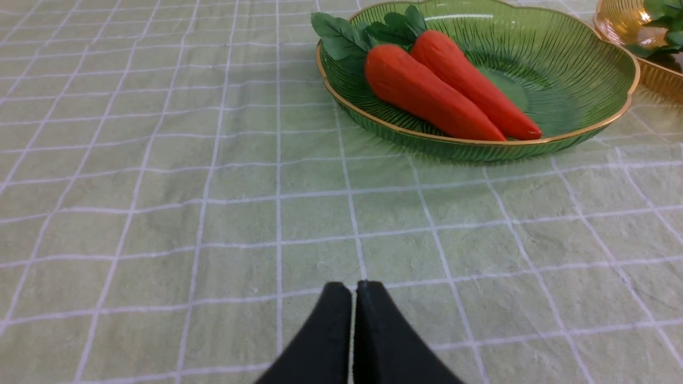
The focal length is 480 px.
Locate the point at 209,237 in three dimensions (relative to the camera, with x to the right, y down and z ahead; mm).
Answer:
(-83, 24, 299)

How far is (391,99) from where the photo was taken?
15.66 inches

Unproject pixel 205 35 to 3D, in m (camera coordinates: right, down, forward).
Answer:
(-0.146, -0.173, 0.513)

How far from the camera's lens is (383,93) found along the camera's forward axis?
398 millimetres

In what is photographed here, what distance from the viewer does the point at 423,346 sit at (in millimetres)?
86

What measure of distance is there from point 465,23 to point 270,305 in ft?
1.13

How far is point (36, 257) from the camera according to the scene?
0.944ft

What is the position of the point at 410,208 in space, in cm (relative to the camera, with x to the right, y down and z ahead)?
(4.3, 0.7, 31.6)

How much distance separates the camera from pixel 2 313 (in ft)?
0.85

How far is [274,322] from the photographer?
0.25 m

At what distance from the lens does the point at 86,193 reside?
0.33 meters

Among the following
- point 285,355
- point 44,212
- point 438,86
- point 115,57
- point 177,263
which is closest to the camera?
point 285,355

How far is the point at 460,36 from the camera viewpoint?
46.8 cm

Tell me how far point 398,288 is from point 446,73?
19.8 centimetres

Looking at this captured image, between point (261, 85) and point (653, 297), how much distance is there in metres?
0.34

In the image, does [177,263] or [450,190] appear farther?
[450,190]

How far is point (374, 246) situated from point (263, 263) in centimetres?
6.7

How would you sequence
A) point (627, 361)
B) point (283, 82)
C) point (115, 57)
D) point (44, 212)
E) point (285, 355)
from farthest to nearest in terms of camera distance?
1. point (115, 57)
2. point (283, 82)
3. point (44, 212)
4. point (627, 361)
5. point (285, 355)

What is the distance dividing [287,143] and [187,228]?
0.346ft

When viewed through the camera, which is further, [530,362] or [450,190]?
[450,190]

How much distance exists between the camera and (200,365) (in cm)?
23.6

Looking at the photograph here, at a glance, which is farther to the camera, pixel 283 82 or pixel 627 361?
pixel 283 82

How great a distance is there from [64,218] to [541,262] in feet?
0.98
